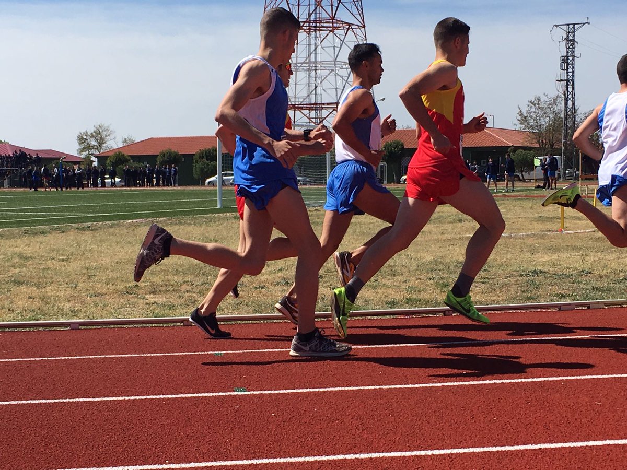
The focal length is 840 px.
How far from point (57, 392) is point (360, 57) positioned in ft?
11.5

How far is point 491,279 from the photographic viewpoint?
32.4 feet

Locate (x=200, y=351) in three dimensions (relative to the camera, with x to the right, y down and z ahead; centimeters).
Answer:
(-82, 84, 604)

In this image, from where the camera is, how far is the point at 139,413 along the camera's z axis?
14.5ft

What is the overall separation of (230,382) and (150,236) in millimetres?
1209

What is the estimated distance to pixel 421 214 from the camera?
6141 millimetres

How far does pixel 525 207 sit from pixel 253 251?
71.6 feet

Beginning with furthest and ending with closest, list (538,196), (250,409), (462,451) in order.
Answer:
(538,196) > (250,409) > (462,451)

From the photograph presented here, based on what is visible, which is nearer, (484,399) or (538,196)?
(484,399)

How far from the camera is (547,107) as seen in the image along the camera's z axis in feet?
262

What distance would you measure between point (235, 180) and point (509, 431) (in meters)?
2.51

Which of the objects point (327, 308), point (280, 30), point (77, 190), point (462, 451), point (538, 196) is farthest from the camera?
point (77, 190)

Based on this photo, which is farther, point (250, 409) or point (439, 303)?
point (439, 303)

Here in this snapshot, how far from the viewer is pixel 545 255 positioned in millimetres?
12398

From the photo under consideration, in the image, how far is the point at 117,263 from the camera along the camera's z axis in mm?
12125

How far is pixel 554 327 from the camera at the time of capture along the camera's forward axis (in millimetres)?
6738

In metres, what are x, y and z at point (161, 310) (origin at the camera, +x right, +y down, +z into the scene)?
(-1.47, 0.73, 8.11)

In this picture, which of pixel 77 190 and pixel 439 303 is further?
pixel 77 190

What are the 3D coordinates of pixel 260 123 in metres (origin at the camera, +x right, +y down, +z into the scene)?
(-0.35, -0.73, 5.44)

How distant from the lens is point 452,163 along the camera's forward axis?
238 inches

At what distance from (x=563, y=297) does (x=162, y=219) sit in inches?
614

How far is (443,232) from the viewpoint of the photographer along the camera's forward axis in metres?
17.1

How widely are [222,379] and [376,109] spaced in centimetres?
270
